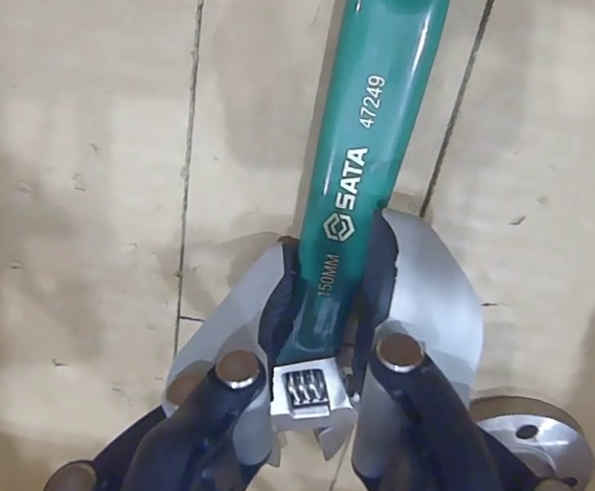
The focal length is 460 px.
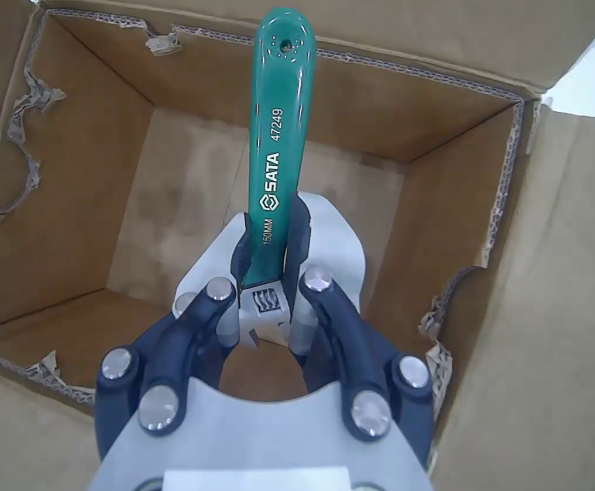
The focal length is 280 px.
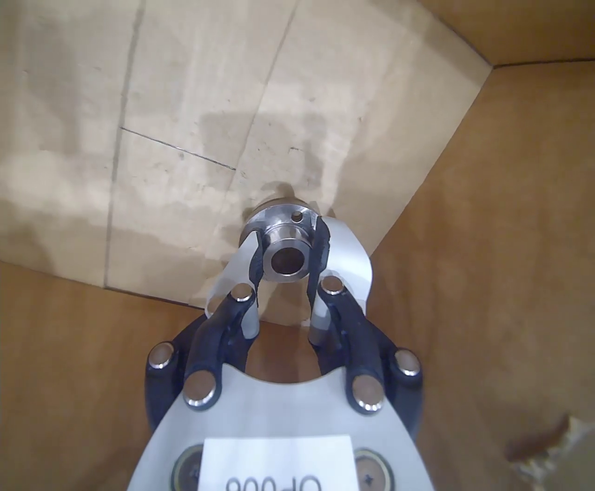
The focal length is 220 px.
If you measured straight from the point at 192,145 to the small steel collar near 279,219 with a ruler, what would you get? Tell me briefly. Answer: Roughly 5.8 cm in a straight line.
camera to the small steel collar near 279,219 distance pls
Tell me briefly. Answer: 12.6 cm or so.
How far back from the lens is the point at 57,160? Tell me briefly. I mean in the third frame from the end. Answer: It's roughly 13.5 cm from the lens.
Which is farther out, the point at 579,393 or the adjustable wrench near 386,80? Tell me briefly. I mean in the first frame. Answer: The point at 579,393.
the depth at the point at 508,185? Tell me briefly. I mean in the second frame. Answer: I'd say 15.0 cm.
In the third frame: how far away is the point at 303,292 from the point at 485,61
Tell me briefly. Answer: I get 18.2 cm.
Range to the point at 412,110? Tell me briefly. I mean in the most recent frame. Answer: About 11.5 cm.
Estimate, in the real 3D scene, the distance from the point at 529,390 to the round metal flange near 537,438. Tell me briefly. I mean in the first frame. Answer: Around 1.9 cm.
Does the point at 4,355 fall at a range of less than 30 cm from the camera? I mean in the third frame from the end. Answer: yes
